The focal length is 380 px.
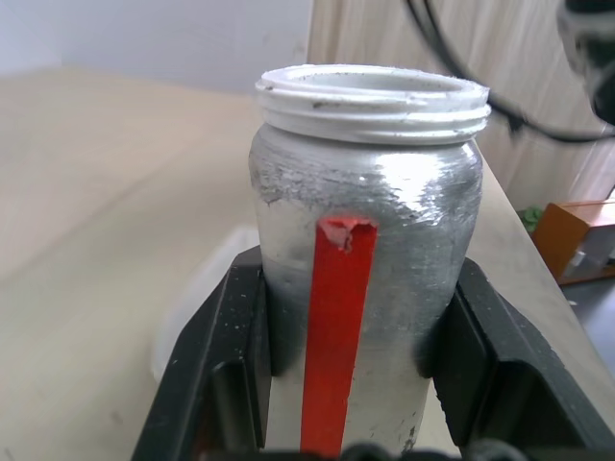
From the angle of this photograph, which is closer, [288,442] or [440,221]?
[440,221]

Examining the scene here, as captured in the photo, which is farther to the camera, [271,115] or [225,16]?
[225,16]

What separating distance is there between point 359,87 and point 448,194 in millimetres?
33

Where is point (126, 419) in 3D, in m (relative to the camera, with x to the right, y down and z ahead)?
(-0.077, 0.080, 0.160)

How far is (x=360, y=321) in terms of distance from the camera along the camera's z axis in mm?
64

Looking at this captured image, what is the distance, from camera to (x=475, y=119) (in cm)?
6.0

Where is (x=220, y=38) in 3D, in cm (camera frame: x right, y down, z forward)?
(-19.3, -43.0, 83.6)

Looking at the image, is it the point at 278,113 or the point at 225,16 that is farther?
the point at 225,16

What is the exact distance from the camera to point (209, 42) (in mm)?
835

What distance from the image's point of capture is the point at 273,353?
0.079 m

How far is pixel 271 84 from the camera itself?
62mm

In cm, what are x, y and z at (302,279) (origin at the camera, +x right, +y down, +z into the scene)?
(-0.1, 0.8, 6.6)

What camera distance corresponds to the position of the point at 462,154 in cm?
6.3

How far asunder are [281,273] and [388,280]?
0.063ft

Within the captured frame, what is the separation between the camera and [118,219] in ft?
0.971

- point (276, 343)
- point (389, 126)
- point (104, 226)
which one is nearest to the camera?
point (389, 126)

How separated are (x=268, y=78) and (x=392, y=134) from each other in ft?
0.078

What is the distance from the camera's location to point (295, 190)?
6.1 centimetres

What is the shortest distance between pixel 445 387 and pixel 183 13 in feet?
3.055

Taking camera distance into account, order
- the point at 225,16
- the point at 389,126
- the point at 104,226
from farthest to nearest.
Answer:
the point at 225,16, the point at 104,226, the point at 389,126

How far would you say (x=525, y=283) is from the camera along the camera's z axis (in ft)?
0.904

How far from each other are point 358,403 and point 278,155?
5.1 cm
